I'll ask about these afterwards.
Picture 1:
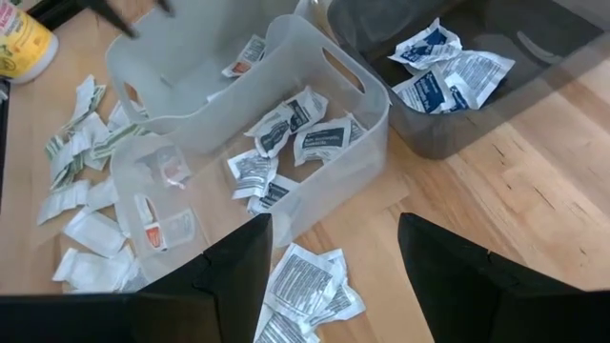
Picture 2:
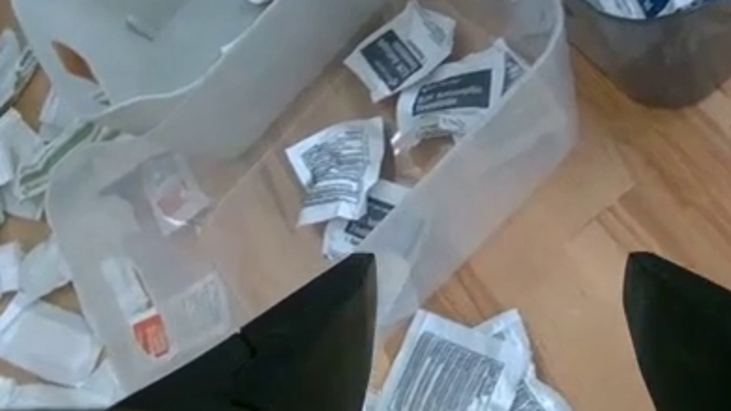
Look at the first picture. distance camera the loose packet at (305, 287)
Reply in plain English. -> That's 23.3 centimeters.
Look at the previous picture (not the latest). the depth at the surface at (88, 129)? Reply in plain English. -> Roughly 39.1 centimeters from the viewpoint.
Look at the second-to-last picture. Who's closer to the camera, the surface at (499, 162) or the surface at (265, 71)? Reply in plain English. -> the surface at (499, 162)
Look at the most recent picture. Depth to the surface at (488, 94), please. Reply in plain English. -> Close to 25.8 centimeters.
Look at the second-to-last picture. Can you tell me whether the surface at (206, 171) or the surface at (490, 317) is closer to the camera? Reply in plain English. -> The nearer one is the surface at (490, 317).
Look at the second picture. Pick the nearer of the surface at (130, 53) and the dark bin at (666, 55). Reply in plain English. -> The dark bin at (666, 55), by the look of it.
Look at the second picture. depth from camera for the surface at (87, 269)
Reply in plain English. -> The depth is 26.1 centimeters.
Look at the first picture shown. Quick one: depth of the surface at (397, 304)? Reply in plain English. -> The camera is 21.7 centimeters from the surface at (397, 304).
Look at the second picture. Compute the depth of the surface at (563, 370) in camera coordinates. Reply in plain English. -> It's 22.4 centimeters away.
